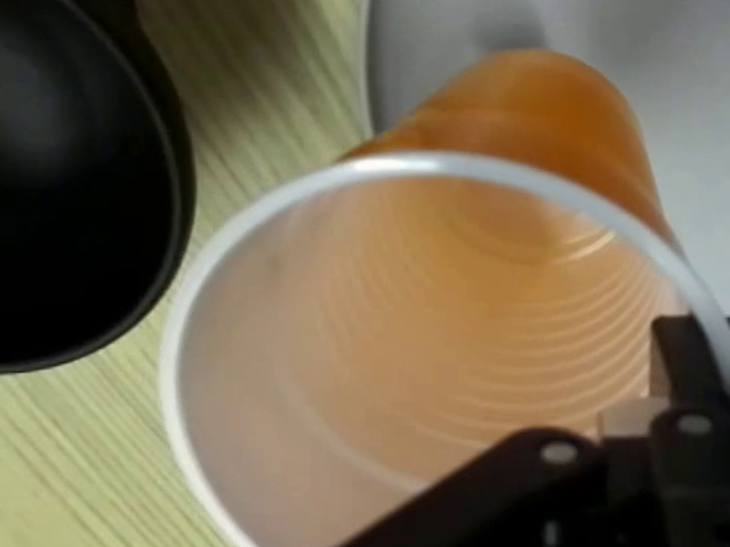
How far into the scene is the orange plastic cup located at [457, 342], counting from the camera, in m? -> The depth is 0.226 meters.
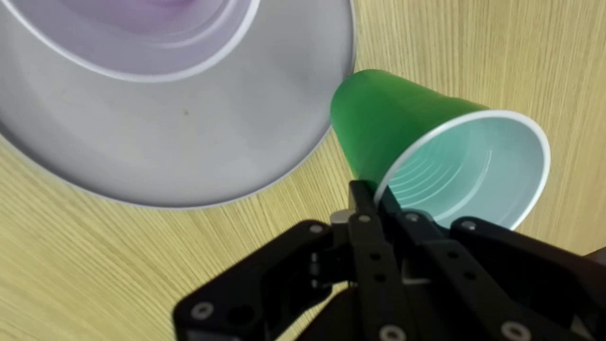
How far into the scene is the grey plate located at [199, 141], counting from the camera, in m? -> The depth is 0.293 meters.
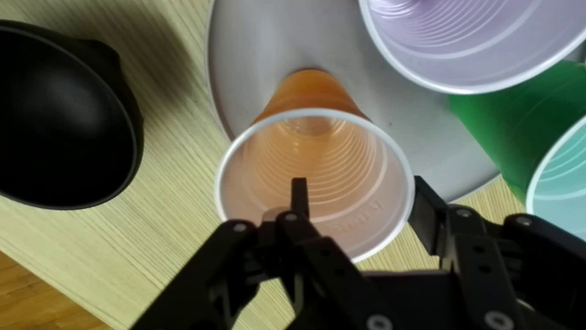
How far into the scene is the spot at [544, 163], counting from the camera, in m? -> The depth is 0.148 meters.
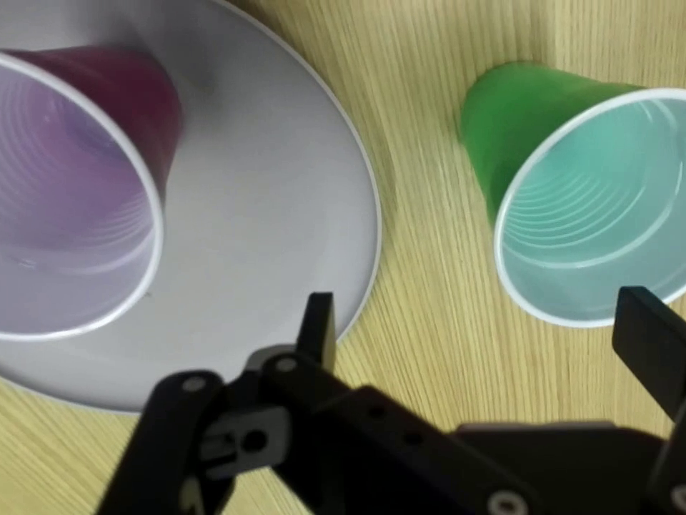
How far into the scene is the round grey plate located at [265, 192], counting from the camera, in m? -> The depth is 0.287 meters.
